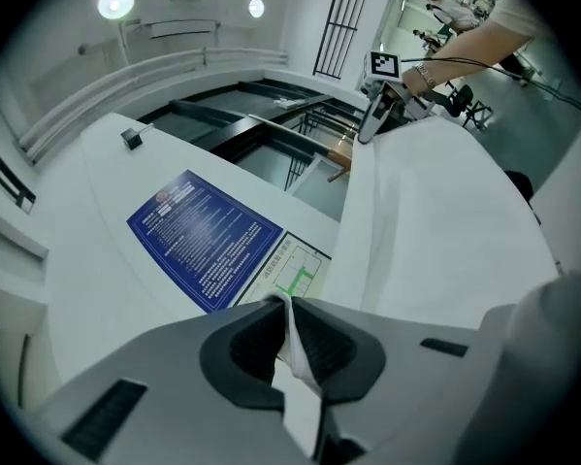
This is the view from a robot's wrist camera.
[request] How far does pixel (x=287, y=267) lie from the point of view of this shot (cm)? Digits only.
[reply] 39.2
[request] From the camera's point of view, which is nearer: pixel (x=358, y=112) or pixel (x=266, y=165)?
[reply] pixel (x=266, y=165)
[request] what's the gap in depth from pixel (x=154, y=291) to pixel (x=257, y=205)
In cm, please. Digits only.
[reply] 17.9
